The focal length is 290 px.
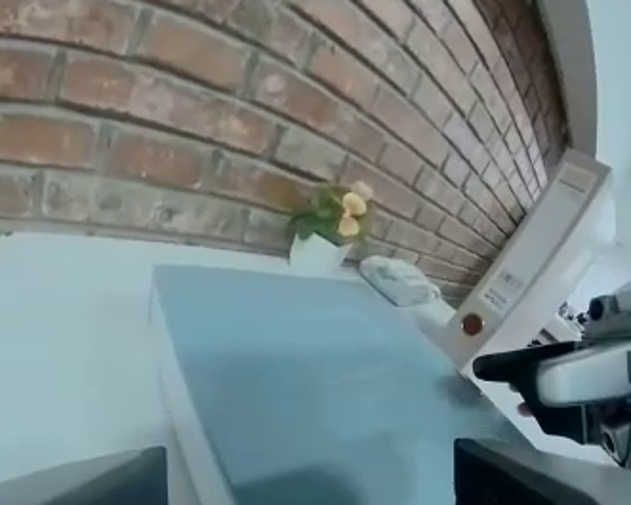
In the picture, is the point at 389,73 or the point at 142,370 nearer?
the point at 142,370

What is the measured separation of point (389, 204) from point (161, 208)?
391 millimetres

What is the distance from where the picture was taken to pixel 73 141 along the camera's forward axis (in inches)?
9.13

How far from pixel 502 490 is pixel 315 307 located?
0.484 ft

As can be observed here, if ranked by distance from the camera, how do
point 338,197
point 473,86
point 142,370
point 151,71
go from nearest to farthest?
point 142,370, point 151,71, point 338,197, point 473,86

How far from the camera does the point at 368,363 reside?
0.504ft

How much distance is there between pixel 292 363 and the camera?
0.135 metres

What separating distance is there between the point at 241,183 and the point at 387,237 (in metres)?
0.338

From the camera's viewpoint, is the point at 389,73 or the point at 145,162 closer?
the point at 145,162

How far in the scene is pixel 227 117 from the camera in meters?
0.313

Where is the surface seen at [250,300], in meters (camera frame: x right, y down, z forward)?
(-0.038, 0.027, 0.164)

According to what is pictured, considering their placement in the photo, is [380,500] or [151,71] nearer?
[380,500]

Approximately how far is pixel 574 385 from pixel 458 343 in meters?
0.231

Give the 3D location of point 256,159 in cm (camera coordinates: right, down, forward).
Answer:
(-7.3, -11.8, 35.7)

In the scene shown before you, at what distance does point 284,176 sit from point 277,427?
33.8 cm

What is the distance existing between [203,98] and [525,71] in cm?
71.1

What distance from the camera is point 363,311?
21.4cm

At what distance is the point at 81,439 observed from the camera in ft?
0.384

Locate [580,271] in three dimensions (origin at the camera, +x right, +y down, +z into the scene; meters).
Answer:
(0.394, 0.012, 0.340)

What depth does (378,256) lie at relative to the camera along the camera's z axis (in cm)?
56.0

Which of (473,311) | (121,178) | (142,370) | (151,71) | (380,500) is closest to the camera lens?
(380,500)

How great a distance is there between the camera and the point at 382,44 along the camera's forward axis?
362 millimetres

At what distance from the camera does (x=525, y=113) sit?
2.111ft
